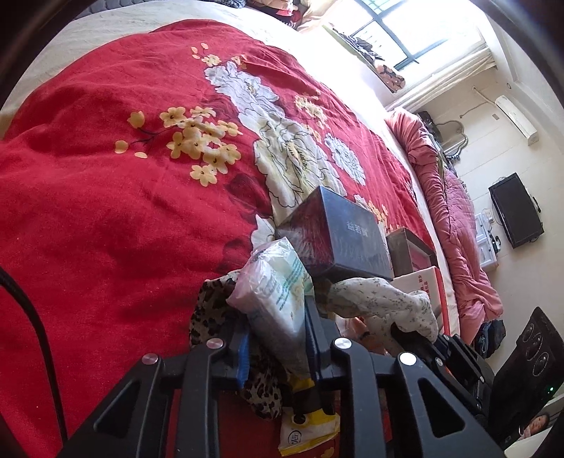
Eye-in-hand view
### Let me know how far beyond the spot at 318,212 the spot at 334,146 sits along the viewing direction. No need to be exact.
190 mm.

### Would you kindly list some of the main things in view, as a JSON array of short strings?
["dark box", "crumpled pale plastic packaging", "spotted cloth", "yellow packet", "pink bedding", "wall-mounted screen", "window", "black gripper"]

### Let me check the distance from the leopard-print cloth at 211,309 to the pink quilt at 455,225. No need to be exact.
1017 mm.

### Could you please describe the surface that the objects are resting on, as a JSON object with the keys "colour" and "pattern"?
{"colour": "red", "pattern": "floral"}

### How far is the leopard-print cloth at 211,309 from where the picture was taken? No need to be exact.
107 mm.

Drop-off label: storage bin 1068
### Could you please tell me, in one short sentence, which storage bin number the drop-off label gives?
The label gives storage bin 1068.

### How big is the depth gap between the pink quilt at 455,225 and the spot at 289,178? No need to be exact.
483 mm.

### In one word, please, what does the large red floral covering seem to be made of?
Fabric

